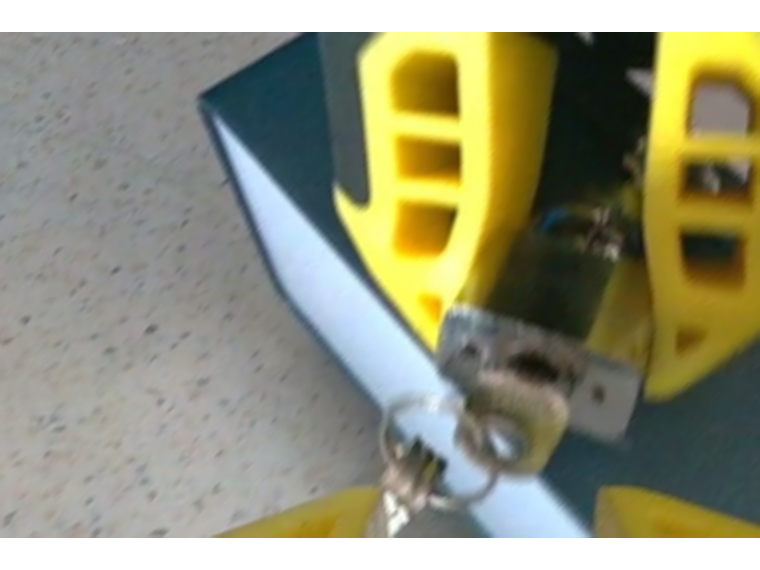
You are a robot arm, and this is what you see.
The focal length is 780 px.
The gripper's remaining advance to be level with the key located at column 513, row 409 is 2.4 centimetres.
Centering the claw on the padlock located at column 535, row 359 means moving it 0.7 centimetres to the right and 0.5 centimetres up.
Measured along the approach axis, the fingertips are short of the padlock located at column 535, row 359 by 2.8 centimetres.
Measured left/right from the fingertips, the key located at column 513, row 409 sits 0.4 centimetres to the right.
